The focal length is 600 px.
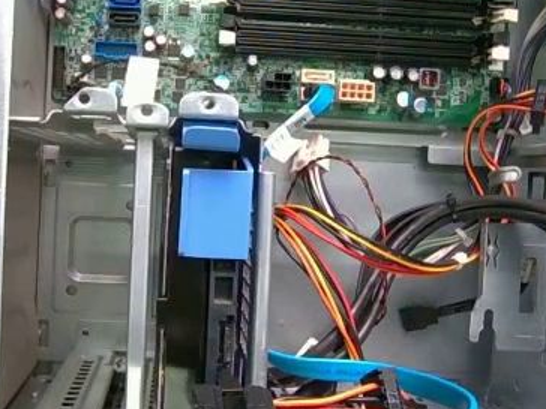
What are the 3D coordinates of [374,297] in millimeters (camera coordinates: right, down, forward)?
(46, 43, 282)

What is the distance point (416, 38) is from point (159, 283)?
0.698 feet

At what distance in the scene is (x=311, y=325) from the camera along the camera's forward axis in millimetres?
338

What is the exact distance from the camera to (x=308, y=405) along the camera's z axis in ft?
0.591

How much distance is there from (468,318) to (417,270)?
101 mm

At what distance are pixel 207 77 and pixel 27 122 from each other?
0.502 ft

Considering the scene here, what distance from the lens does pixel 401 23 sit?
32.1 centimetres

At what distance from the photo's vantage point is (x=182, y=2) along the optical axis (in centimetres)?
30.6

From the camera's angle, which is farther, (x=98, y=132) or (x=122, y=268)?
(x=122, y=268)

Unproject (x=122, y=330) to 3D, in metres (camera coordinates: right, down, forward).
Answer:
(-0.083, 0.069, 0.322)

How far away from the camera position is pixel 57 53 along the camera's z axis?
0.963ft

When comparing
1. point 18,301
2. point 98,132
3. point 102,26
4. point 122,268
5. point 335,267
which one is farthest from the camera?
point 335,267

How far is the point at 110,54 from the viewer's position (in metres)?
0.297

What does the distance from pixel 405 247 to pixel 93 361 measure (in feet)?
0.546

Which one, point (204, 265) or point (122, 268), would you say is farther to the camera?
point (122, 268)

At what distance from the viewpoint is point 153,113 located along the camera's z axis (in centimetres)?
16.8

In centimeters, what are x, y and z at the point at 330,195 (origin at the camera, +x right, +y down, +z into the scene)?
(3.1, -0.5, 33.4)

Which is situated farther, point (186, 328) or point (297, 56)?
point (297, 56)

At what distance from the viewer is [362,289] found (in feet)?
0.919

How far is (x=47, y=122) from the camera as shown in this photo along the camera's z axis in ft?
0.559

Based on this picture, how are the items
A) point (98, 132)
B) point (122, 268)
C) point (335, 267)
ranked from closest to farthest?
1. point (98, 132)
2. point (122, 268)
3. point (335, 267)

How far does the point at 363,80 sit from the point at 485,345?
6.62 inches

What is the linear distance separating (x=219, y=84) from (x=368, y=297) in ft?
0.420
